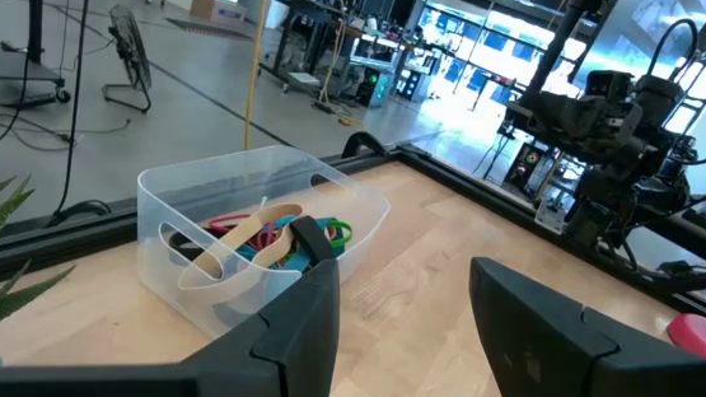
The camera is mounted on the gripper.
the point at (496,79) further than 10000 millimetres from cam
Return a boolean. False
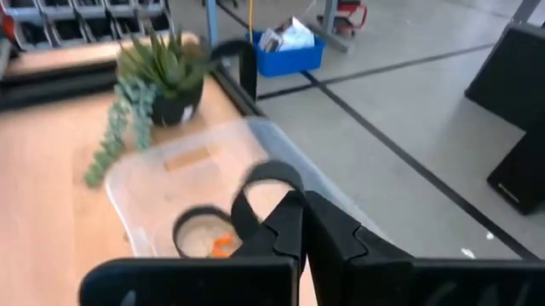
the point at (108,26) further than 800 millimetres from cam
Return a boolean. True
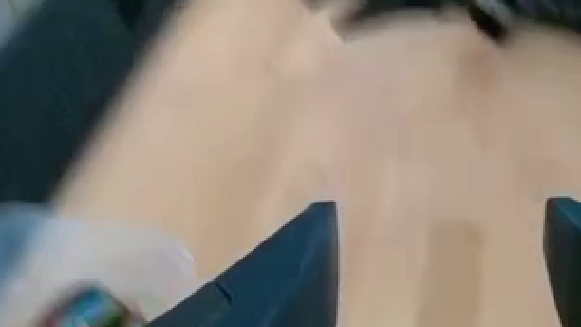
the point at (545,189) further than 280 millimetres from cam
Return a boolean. True
